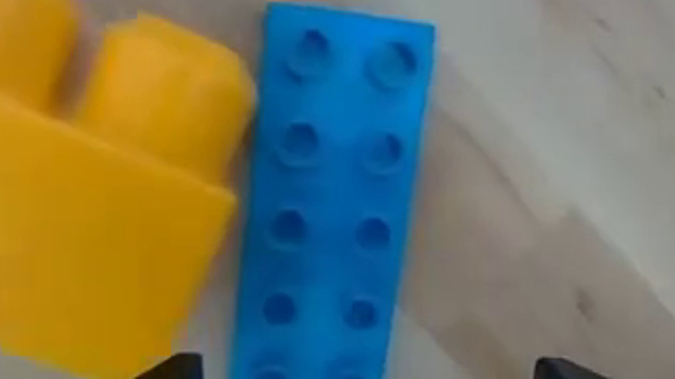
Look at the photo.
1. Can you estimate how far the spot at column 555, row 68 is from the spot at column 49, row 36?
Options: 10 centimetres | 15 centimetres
10 centimetres
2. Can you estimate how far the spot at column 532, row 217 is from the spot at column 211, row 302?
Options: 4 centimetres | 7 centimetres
7 centimetres
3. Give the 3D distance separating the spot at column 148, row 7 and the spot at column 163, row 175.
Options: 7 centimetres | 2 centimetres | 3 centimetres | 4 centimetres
4 centimetres
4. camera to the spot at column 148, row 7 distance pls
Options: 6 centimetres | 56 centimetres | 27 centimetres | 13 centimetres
13 centimetres
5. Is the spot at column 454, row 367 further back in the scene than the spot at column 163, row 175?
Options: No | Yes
Yes
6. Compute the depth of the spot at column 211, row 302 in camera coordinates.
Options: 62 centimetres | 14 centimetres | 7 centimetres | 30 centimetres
14 centimetres
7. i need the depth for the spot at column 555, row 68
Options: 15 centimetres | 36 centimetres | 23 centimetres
15 centimetres
